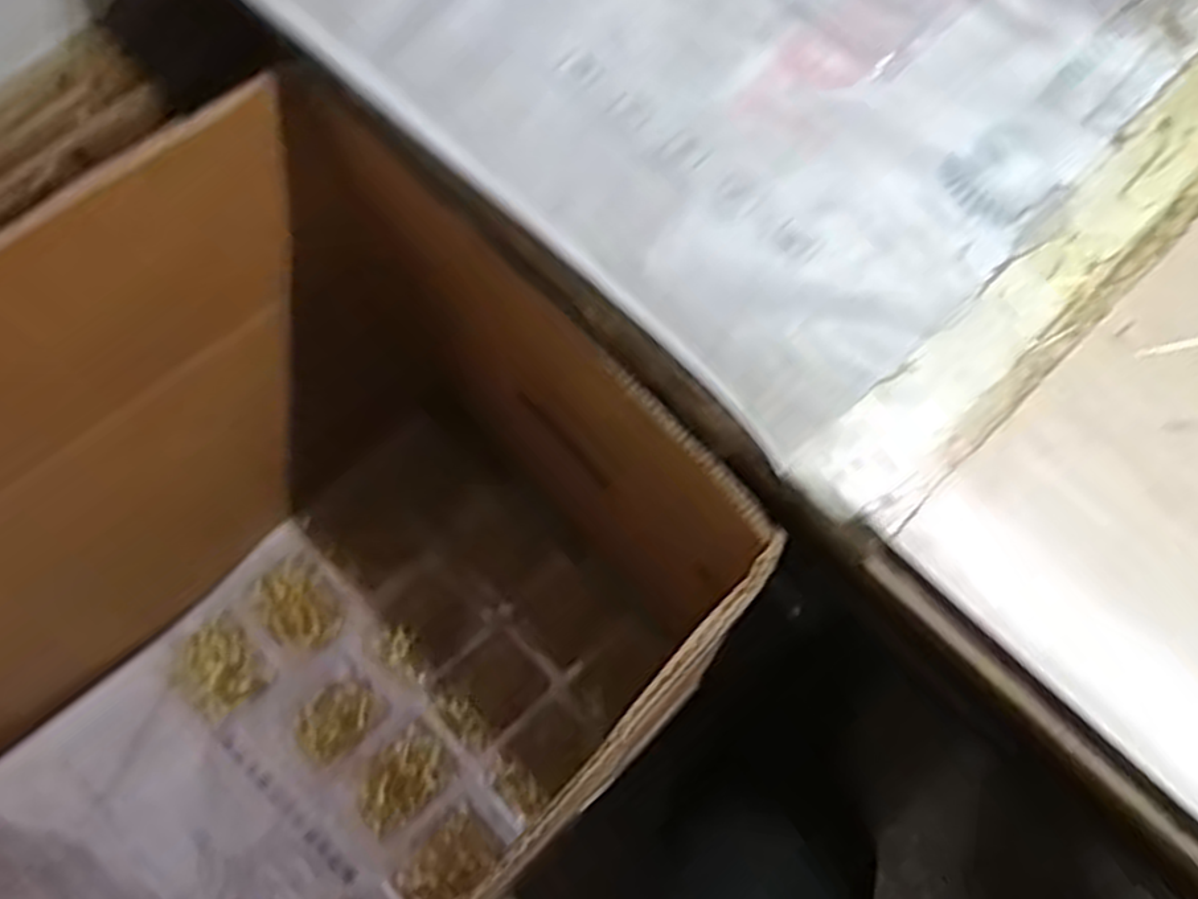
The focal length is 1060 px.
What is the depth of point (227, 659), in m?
0.772
